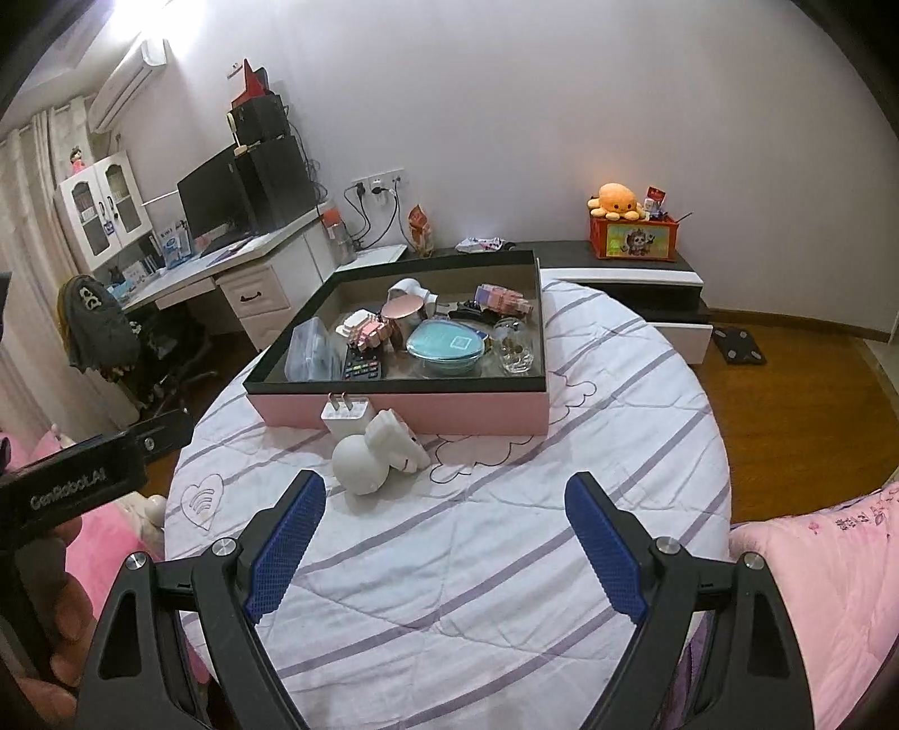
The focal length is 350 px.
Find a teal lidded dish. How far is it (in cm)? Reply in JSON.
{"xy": [447, 346], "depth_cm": 31.0}
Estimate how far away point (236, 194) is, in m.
1.22
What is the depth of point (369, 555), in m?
0.21
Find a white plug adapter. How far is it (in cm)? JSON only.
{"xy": [349, 419], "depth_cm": 25.7}
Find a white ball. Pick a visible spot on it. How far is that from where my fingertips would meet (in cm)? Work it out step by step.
Where the fingertips would meet: pixel (445, 480), depth ≈ 12.9 cm
White ball: pixel (360, 464), depth ≈ 23.5 cm
Forward = object depth - fingertip depth = 23.5 - 12.9 = 10.6 cm
Right of the fingertips ≈ -5.9 cm
Down from the fingertips ≈ 1.9 cm
Distance = sqrt(forward^2 + right^2 + down^2) = sqrt(10.6^2 + (-5.9)^2 + 1.9^2) = 12.3 cm
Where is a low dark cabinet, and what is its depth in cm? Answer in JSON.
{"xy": [618, 264], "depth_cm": 107.4}
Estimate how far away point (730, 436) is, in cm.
88.8
